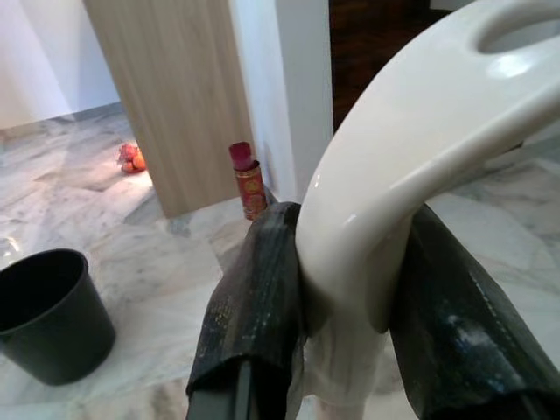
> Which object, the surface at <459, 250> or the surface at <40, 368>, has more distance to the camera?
The surface at <40, 368>.
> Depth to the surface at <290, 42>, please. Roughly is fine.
Roughly 926 mm.
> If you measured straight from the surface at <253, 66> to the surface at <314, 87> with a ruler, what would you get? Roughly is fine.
Roughly 278 mm.
